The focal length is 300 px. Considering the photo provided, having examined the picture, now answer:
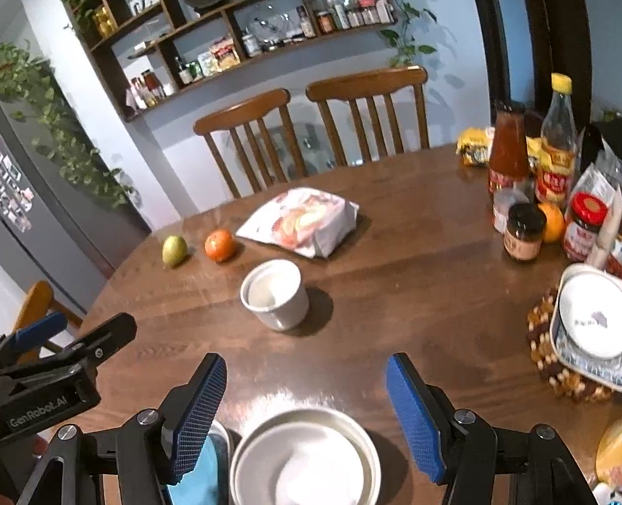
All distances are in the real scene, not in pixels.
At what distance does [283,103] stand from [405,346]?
3.555 ft

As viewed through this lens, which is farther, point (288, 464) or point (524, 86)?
point (524, 86)

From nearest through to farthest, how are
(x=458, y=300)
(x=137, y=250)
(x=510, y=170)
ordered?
1. (x=458, y=300)
2. (x=510, y=170)
3. (x=137, y=250)

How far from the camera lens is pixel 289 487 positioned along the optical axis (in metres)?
0.24

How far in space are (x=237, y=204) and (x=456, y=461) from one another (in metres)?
0.71

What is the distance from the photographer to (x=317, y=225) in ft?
1.48

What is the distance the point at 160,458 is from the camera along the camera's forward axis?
60mm

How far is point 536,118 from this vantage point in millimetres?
2255

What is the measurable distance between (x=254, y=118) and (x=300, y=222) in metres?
0.89

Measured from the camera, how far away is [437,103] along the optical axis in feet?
4.18

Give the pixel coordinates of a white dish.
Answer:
(594, 324)

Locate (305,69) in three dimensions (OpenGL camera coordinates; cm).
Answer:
(-2.3, 84.0, -118.4)

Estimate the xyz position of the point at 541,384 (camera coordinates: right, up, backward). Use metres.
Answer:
(0.258, -0.138, -0.233)

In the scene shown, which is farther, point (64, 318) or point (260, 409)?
point (260, 409)

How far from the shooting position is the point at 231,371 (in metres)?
0.37

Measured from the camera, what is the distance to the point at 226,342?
0.41 metres

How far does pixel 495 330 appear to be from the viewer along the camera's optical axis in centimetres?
30.3

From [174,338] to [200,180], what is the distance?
4.264ft
